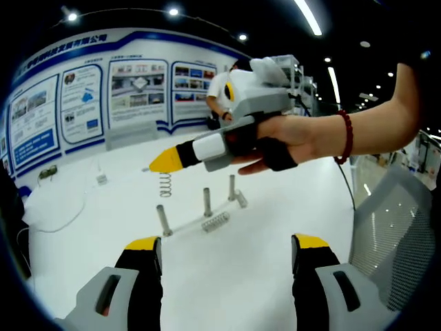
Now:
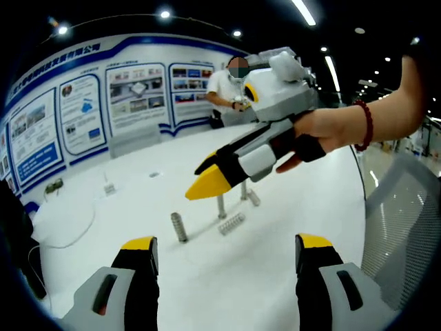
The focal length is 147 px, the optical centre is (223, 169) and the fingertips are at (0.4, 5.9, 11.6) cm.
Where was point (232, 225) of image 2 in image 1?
[216, 223]
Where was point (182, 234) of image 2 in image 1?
[166, 227]
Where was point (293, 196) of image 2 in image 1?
[282, 200]
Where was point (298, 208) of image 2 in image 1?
[286, 212]
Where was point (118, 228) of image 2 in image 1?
[107, 218]
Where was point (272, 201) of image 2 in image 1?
[260, 204]
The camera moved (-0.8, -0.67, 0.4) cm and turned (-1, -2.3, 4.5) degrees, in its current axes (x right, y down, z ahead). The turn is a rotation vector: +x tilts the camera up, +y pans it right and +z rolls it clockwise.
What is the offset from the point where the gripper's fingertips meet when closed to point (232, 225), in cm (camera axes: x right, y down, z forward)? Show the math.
Same point in image 1: (216, 223)
Lens distortion: small
With the camera's turn undone = (216, 223) rotated by (1, 2.3, -4.5) degrees = (226, 220)
Shift in x = 226 - 232 = -6 px, too small to triangulate
Estimated depth ~ 24.3 cm
Right of the camera ~ 1.5 cm
Down from the camera ~ 9.9 cm
From the fingertips = (right, down, depth) - fingertips = (1.5, 9.9, 24.3) - (0.4, 5.9, 11.6) = (1.1, 4.0, 12.7) cm
Between the fingers? no
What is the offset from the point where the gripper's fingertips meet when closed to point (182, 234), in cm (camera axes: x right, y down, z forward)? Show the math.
Same point in image 1: (166, 227)
Lens distortion: too large to triangulate
Estimated depth ~ 20.9 cm
Right of the camera ~ -6.5 cm
Down from the camera ~ 10.4 cm
From the fingertips = (right, down, depth) - fingertips = (-6.5, 10.4, 20.9) - (0.4, 5.9, 11.6) = (-6.9, 4.5, 9.3) cm
Between the fingers? no
